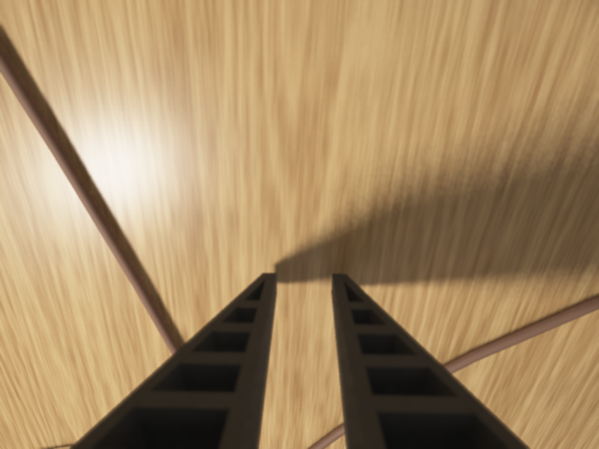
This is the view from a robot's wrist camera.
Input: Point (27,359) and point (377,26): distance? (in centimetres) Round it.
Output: 18cm
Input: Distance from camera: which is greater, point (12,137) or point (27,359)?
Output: Point (27,359)
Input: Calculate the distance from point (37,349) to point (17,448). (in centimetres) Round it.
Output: 8cm
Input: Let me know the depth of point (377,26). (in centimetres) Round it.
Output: 8cm
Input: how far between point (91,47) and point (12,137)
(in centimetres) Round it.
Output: 4cm
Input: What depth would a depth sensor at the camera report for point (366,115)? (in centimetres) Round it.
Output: 9cm
